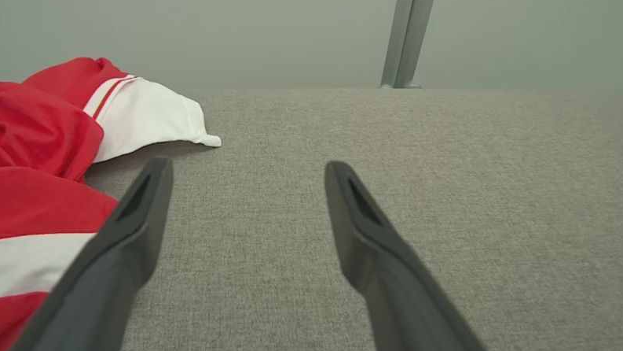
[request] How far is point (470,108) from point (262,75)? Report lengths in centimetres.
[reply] 40.3
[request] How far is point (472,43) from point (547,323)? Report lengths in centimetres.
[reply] 70.2
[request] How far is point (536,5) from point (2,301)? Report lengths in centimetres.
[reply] 93.1
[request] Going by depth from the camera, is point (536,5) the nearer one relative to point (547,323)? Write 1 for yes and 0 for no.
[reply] 0
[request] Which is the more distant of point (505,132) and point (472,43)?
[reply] point (472,43)
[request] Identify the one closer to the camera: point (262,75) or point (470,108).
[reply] point (470,108)
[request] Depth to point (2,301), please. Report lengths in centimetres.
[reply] 15.8
